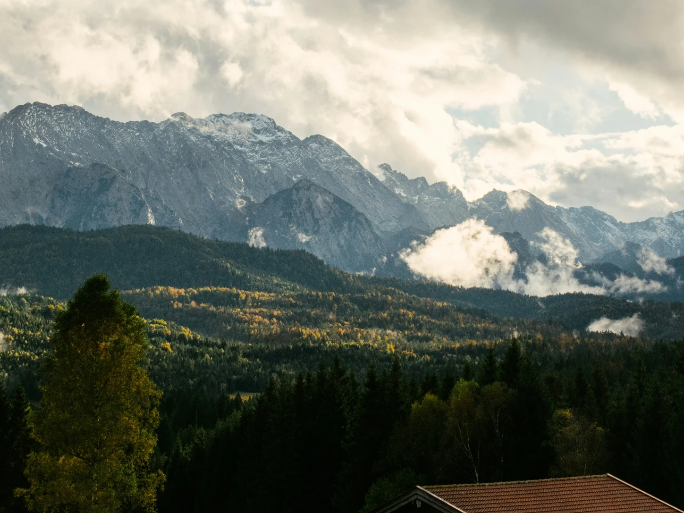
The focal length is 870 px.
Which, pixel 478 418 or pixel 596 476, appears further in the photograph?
pixel 478 418

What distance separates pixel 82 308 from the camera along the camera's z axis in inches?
1386

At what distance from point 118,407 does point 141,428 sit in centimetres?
182

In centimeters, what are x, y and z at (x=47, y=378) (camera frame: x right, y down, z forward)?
(-1193, 496, 3545)

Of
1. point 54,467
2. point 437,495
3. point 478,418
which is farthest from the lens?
point 478,418

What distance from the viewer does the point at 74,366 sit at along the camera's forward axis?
3470cm

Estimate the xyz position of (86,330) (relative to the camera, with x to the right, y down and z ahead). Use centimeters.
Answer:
(-1029, 300, 3516)

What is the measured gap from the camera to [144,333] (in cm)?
3756

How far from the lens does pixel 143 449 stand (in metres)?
35.4

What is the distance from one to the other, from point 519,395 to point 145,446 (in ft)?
152

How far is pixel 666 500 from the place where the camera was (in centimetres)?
6733

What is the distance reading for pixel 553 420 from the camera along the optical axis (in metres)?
74.4

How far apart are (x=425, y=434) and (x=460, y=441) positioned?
12.7 ft

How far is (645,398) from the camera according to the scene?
75.6 metres

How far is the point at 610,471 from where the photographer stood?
252ft

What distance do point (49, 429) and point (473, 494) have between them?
16858mm

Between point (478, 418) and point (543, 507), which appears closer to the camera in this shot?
point (543, 507)

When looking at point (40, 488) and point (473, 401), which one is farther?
point (473, 401)

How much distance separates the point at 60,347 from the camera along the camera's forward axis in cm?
3483

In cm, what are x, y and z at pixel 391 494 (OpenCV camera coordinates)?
(410, 1962, 7086)

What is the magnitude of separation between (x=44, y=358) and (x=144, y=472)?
6312 mm

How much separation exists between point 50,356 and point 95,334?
2229 mm

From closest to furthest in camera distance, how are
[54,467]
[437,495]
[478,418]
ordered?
[437,495]
[54,467]
[478,418]
